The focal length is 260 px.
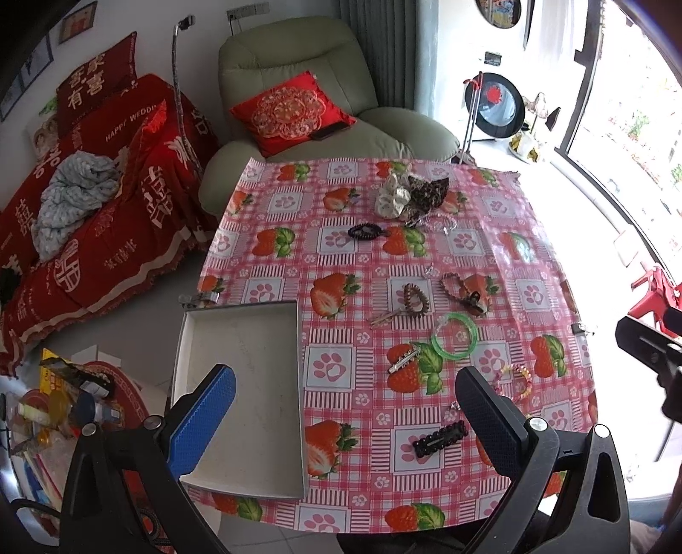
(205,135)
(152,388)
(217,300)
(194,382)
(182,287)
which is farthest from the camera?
(205,135)

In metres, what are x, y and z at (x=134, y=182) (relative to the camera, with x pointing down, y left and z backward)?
(-0.466, 0.898, -0.789)

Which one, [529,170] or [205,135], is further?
[529,170]

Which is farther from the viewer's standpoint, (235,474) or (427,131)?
(427,131)

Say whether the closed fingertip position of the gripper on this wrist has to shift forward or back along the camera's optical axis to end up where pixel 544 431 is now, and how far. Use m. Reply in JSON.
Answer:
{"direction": "back", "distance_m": 0.073}

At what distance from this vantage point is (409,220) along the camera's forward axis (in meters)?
0.52

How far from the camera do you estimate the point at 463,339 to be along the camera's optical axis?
15.12 inches

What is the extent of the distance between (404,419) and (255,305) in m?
0.28

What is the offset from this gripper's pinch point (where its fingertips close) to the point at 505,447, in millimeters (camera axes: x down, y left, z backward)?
(17, -53, 67)

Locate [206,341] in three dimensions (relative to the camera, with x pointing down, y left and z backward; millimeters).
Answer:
(86, 237, -404)

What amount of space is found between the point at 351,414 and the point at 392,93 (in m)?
1.40

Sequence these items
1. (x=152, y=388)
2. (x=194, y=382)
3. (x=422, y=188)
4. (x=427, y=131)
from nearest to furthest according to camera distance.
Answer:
(x=194, y=382), (x=422, y=188), (x=152, y=388), (x=427, y=131)

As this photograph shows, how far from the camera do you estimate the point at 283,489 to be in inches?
11.05

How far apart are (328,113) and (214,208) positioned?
0.63 metres

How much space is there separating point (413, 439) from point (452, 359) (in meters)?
0.13

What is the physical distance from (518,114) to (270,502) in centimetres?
204.4

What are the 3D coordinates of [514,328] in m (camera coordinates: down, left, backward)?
(0.064, -0.293, -0.382)

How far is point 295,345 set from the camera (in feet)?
1.28

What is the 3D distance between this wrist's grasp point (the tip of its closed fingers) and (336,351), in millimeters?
265

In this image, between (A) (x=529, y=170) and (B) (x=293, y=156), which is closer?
(B) (x=293, y=156)

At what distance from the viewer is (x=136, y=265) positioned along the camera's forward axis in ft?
3.09

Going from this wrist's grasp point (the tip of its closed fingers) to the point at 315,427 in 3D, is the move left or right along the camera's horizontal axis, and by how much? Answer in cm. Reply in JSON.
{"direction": "left", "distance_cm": 3.9}

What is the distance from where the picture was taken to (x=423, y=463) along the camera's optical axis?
0.971ft

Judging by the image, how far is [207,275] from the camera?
0.48m

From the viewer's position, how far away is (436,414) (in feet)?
1.08

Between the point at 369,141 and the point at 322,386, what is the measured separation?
853mm

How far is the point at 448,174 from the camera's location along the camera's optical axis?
23.76 inches
